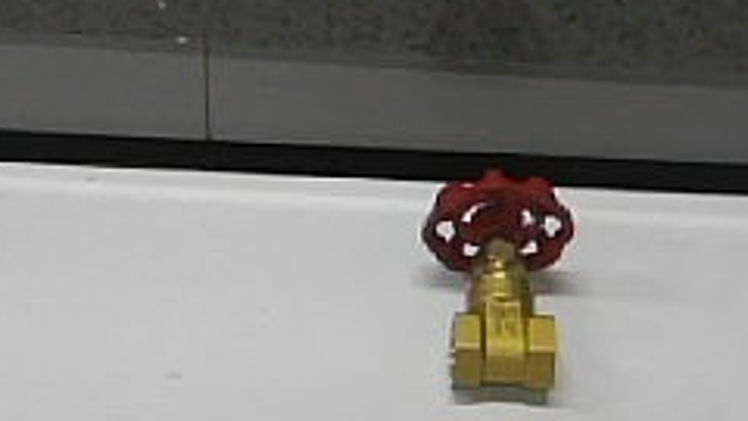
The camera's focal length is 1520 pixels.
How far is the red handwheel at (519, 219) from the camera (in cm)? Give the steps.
Physical span ≈ 5.1 cm
Edge pixels: (428, 219), (571, 219)
Span in the image = 571 - 428 = 143 px
Distance = focal length * physical span / span in the image = 1520 * 5.1 / 143 = 54.2 cm
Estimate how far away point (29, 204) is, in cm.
56.5
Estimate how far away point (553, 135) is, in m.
0.60
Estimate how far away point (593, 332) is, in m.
0.53
